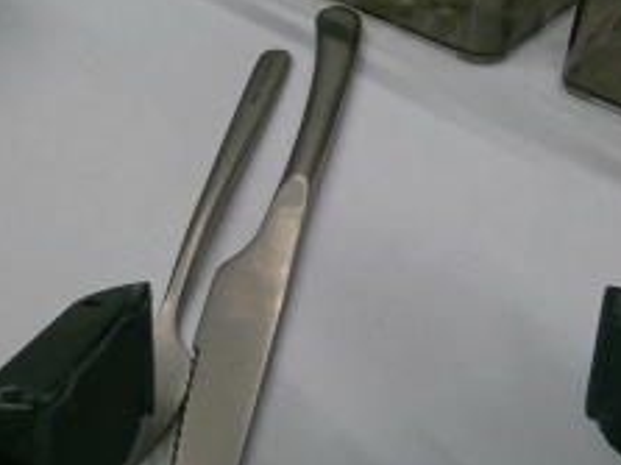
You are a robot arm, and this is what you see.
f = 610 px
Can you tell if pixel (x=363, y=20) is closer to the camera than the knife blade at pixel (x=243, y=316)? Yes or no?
no
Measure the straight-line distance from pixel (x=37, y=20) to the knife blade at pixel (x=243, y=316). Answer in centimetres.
~20.8 cm
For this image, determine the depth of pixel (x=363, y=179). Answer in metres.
~0.188 m
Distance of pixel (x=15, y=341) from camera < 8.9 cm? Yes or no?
no
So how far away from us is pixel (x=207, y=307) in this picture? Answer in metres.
~0.161 m
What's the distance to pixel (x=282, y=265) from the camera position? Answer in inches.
~6.6 in
